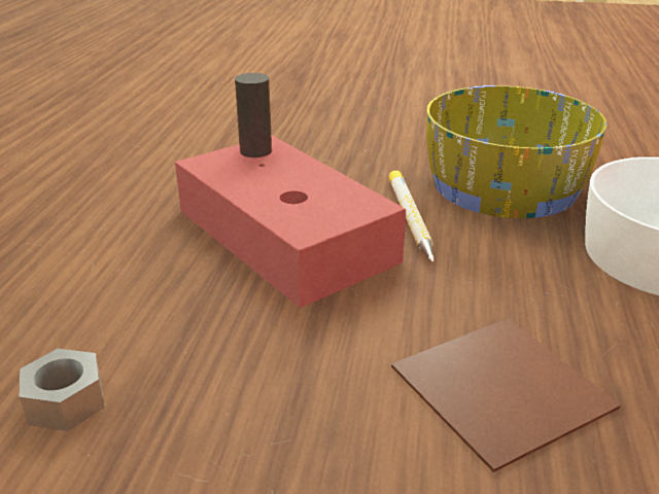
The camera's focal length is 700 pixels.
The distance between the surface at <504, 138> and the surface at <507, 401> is 11 inches.
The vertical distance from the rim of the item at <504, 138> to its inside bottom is 2 inches.
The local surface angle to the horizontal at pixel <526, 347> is 0 deg.
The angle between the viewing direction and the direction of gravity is 59 deg.
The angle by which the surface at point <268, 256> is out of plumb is 0 deg.
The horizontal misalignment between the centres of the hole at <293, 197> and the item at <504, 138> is 7 inches.
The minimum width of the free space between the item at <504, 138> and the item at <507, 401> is 4 inches.
